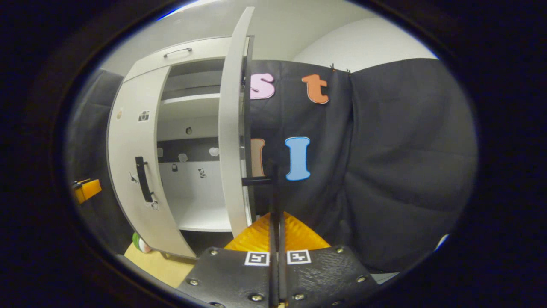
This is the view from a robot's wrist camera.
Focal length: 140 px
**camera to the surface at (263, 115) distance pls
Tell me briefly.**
Somewhere near 70.2 centimetres.

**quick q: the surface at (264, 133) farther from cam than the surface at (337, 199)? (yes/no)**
no

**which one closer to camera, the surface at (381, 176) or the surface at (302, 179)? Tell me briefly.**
The surface at (381, 176) is closest.

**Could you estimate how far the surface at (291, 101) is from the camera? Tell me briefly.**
About 71.0 centimetres.

